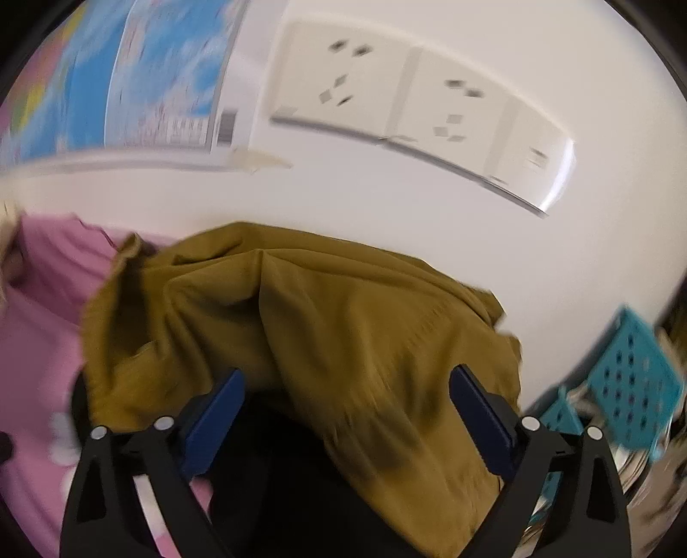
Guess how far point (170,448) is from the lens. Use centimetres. 5.7
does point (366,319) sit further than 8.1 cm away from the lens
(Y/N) Y
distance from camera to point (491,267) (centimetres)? 23.5
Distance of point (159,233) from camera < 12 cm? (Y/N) N
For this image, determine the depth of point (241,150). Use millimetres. 169
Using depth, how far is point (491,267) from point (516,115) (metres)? 0.151
